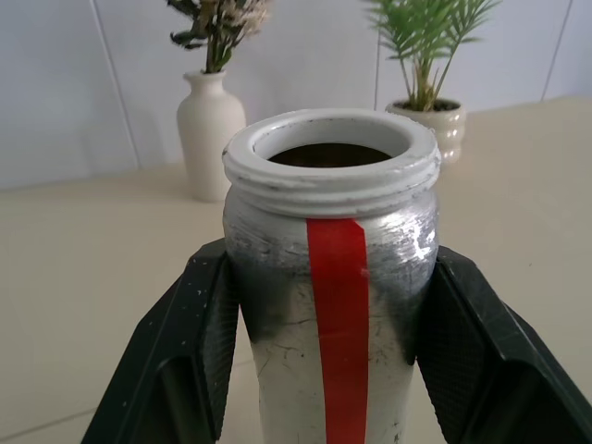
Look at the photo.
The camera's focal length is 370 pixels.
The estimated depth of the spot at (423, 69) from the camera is 19.1 inches.
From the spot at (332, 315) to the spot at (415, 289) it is 0.7 inches.
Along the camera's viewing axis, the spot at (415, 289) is 2.8 inches out.
